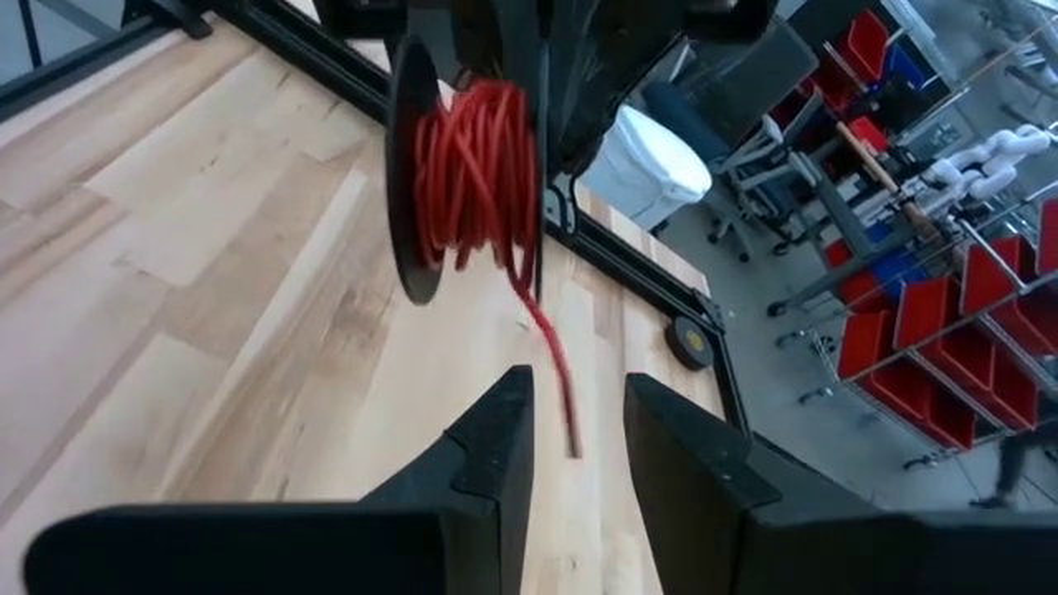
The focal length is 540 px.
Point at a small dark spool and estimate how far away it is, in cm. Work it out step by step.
Location: (685, 336)
Edge pixels: (673, 319), (705, 367)
Size in pixels = sqrt((705 - 673)**2 + (367 - 319)**2) = 58 px
Physical size ~ 7.4 cm
Distance = focal length * physical size / size in pixels = 540 * 7.4 / 58 = 68.9 cm
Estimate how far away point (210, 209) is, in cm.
38.4
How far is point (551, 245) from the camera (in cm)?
65.5
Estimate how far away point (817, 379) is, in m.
3.219
